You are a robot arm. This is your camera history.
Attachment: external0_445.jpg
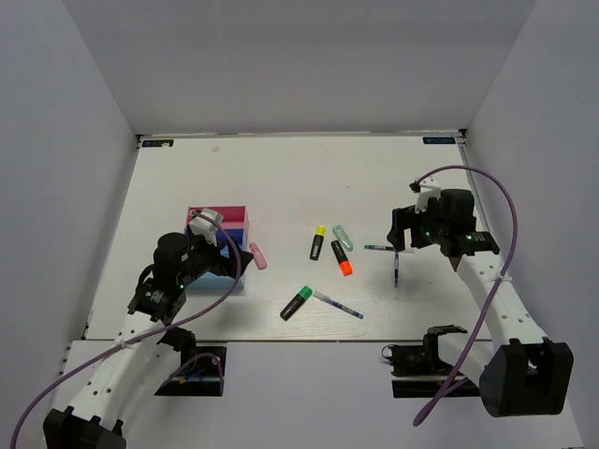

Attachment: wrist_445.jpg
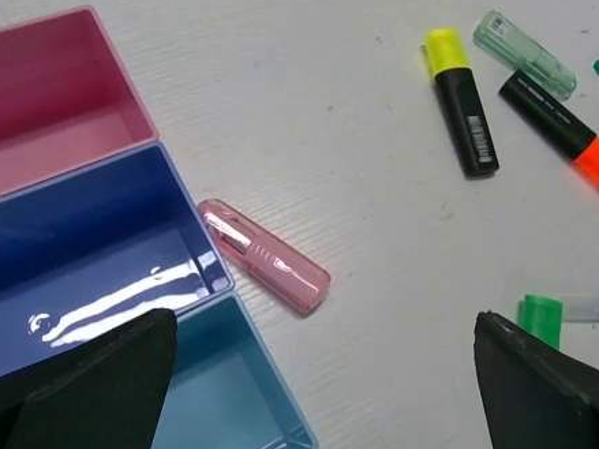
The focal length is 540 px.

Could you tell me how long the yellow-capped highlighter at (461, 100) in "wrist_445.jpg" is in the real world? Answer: 109 millimeters
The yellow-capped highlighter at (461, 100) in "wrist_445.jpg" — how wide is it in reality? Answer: 27 millimeters
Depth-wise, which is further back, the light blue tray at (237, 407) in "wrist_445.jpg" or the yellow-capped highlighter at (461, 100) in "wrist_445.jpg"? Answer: The yellow-capped highlighter
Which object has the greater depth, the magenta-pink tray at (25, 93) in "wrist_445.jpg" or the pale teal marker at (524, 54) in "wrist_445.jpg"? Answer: The pale teal marker
